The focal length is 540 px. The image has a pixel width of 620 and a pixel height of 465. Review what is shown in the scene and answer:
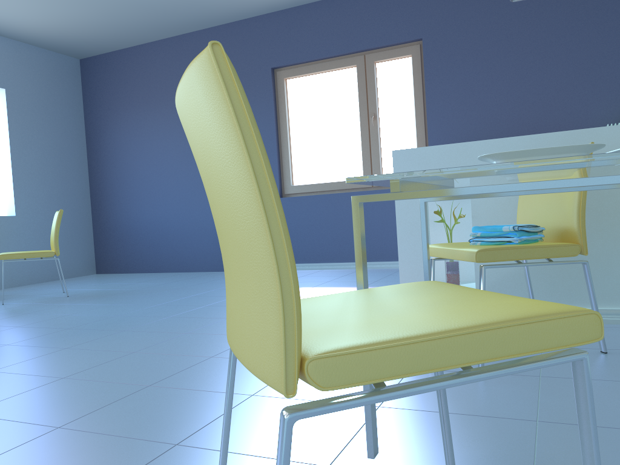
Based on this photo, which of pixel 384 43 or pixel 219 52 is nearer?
pixel 219 52

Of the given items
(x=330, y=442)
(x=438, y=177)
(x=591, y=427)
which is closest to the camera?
(x=591, y=427)

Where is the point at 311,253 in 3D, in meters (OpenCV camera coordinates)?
(0.01, 0.20, 5.14)

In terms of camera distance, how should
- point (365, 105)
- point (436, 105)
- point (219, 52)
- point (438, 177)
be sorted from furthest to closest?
point (365, 105) > point (436, 105) > point (438, 177) > point (219, 52)

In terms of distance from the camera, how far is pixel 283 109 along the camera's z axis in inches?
206

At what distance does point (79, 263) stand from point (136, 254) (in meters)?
0.68

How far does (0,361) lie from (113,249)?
4082mm

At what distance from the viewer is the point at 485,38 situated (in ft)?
14.4

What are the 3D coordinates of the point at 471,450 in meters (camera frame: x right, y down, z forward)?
(0.34, 0.46, 1.14)

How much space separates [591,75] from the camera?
4094mm

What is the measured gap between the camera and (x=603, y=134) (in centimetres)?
216

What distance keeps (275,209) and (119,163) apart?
594 centimetres

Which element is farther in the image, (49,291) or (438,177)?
(49,291)

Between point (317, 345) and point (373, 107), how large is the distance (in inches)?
176

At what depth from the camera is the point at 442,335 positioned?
609mm

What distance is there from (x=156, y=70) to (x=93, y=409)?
490cm

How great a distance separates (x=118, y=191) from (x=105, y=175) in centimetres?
28

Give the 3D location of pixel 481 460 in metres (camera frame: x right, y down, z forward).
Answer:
(0.35, 0.46, 1.09)

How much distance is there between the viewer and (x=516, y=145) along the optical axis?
230 cm

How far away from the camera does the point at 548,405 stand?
1.36 meters

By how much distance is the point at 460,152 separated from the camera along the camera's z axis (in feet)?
7.86

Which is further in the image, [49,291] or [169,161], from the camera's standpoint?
[169,161]

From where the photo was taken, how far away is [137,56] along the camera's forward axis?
5.87 metres
